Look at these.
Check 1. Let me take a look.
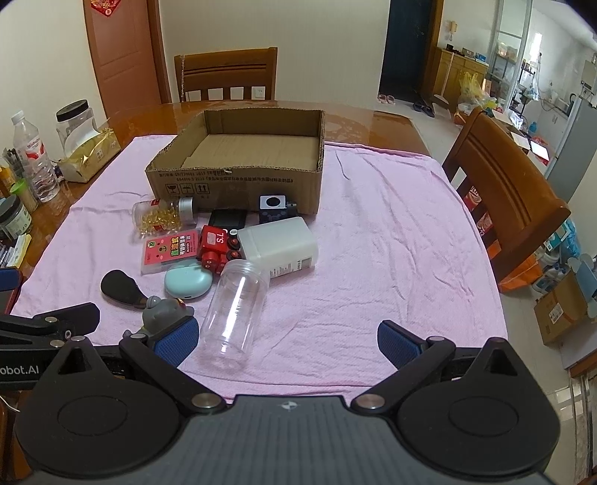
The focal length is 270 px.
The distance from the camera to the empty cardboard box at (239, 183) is thirty-six centimetres.
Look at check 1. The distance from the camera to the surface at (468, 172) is fifty-four centimetres.
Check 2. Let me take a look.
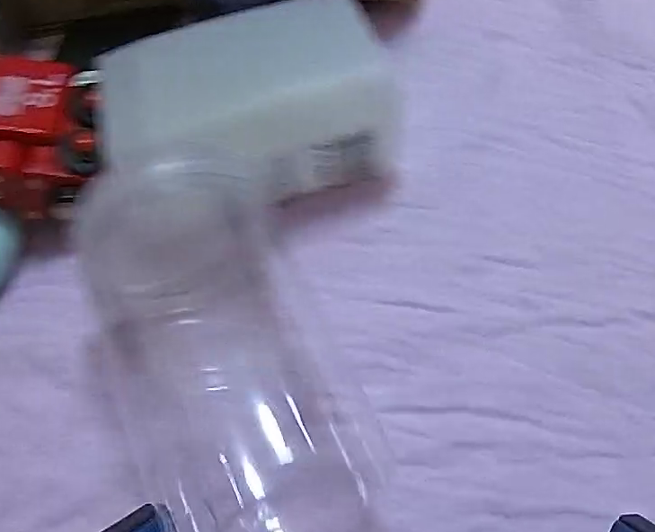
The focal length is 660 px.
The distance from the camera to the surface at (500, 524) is fifteen centimetres.
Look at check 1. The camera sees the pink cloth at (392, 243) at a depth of thirty-seven centimetres.
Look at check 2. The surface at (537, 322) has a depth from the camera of eighteen centimetres.
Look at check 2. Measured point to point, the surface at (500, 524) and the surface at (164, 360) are ten centimetres apart.
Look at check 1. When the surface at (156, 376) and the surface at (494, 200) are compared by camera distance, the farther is the surface at (494, 200).
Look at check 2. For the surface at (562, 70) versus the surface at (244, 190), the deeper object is the surface at (562, 70).
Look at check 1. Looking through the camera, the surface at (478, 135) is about fifty centimetres away.
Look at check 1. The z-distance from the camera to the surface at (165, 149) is forty centimetres.
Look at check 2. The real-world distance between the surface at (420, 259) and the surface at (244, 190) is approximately five centimetres.
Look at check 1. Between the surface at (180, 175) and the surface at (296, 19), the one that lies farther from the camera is the surface at (296, 19).
